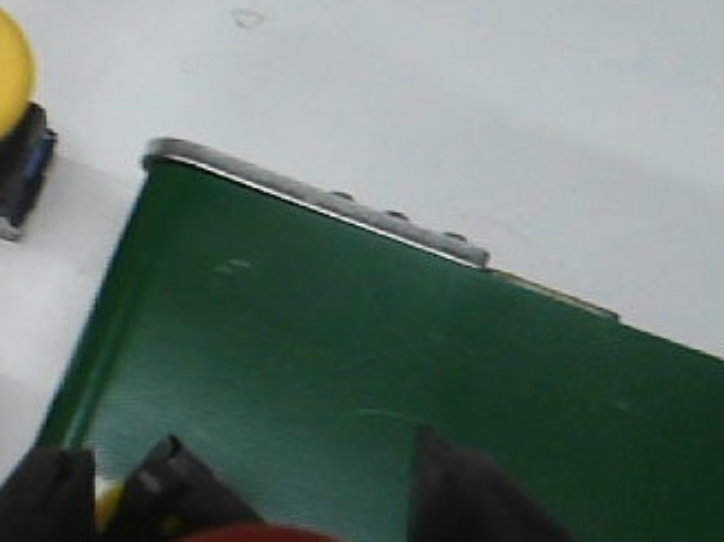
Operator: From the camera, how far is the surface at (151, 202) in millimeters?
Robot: 237mm
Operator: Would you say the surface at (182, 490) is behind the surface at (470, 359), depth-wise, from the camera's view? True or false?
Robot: False
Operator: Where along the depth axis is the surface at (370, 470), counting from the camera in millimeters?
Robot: 231mm
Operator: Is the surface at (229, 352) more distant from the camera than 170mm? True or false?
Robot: True
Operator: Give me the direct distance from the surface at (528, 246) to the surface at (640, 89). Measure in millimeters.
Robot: 66mm
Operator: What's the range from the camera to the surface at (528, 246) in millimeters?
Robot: 327mm
